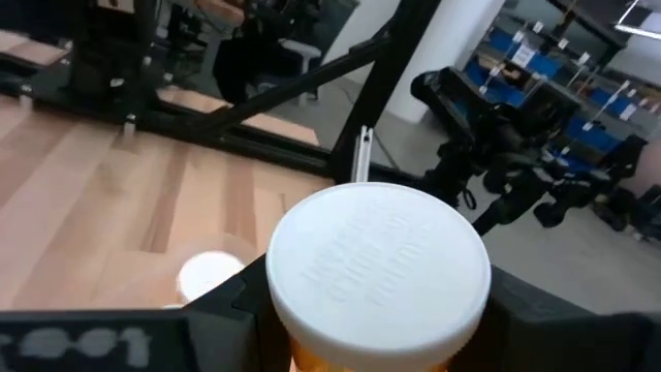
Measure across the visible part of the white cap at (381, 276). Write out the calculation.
True size ≈ 4.5 cm
Endpoints: (268, 276), (490, 276)
Size in the image = 490 - 268 = 222 px
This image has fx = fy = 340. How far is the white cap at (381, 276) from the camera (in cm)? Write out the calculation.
Depth = focal length × true size / size in the image = 340 × 4.5 / 222 = 6.9 cm
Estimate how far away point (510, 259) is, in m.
2.395
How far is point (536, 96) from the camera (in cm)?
49.9
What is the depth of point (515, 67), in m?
3.738
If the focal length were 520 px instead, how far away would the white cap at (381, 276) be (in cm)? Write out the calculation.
Depth = focal length × true size / size in the image = 520 × 4.5 / 222 = 10.5 cm
